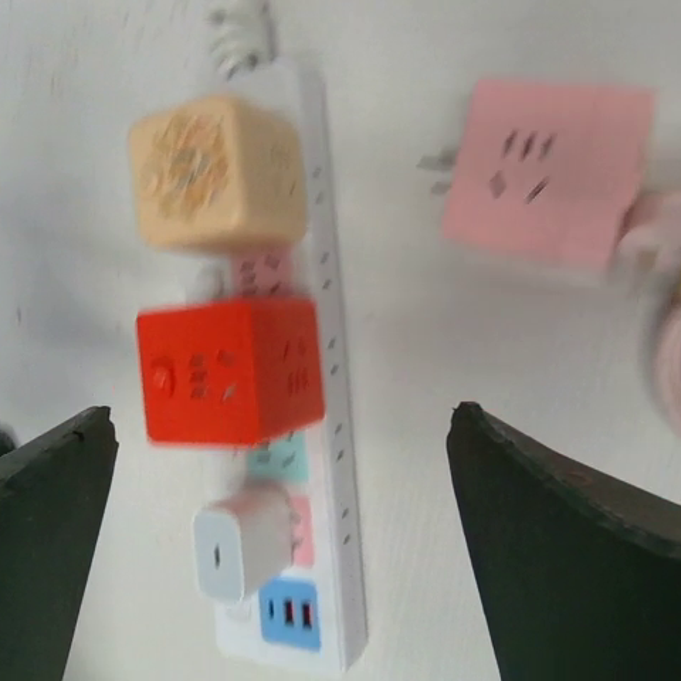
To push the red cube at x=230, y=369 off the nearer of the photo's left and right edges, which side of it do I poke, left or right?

right

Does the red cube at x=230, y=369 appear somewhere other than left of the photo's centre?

no

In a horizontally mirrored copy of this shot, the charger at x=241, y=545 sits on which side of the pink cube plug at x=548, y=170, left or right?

right

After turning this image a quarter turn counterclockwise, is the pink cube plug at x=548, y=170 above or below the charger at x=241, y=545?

above

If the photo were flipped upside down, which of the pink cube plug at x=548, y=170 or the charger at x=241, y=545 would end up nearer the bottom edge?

the pink cube plug

